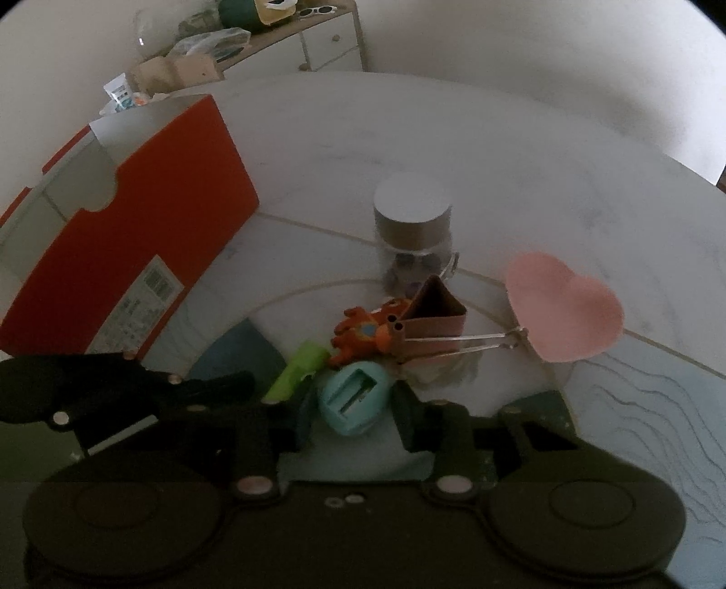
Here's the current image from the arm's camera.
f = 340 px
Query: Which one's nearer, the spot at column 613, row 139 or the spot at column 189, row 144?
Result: the spot at column 189, row 144
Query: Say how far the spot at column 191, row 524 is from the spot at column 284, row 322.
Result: 17 cm
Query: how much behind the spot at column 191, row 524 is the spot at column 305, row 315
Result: 16 cm
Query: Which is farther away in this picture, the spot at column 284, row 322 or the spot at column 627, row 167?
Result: the spot at column 627, row 167
